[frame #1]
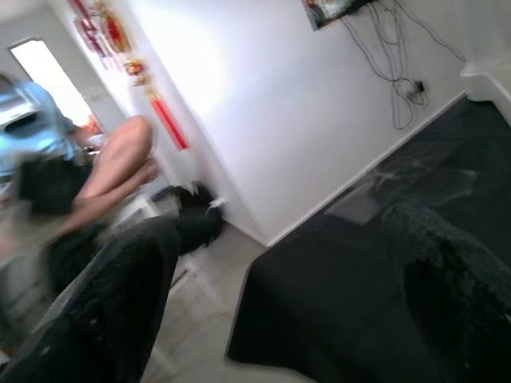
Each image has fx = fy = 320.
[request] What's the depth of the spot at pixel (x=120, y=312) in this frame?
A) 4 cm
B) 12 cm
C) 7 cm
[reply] C
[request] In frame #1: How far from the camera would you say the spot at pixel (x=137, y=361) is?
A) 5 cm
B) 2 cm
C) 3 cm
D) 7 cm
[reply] D
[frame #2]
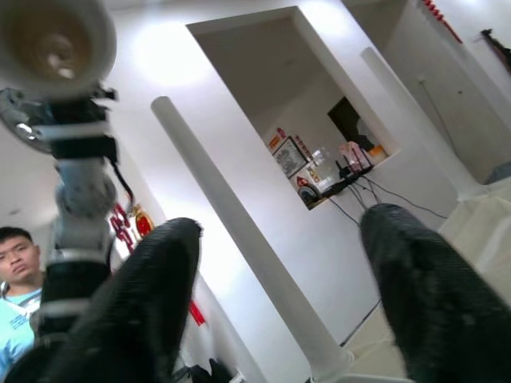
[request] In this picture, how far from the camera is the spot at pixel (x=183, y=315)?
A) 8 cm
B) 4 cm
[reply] A
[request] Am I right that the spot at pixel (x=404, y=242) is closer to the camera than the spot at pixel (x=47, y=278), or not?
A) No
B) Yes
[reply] B
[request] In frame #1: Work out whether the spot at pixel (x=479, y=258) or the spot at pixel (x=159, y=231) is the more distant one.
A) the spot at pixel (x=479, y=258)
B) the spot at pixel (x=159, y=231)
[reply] B
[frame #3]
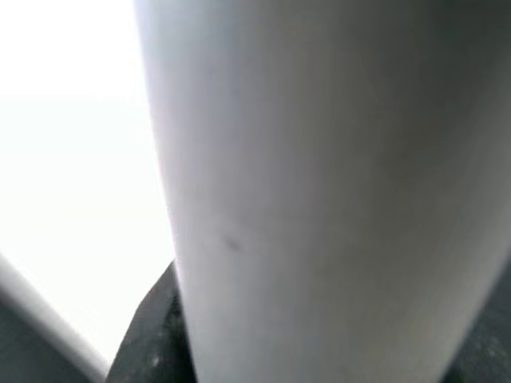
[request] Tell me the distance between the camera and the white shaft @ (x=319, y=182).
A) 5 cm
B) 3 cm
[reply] A
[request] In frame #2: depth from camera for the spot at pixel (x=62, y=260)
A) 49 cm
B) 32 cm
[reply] B
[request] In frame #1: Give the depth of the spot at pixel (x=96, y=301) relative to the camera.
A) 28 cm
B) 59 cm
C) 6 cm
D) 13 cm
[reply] C
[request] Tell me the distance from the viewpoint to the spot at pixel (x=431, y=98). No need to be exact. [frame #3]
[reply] 4 cm
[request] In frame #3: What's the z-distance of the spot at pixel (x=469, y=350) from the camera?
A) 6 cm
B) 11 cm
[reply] A
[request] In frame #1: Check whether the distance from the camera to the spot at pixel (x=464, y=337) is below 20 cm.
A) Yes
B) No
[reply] A
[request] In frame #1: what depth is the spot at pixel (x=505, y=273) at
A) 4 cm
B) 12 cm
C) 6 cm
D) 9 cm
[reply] C
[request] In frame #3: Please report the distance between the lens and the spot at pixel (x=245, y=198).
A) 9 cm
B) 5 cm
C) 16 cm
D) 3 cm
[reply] B
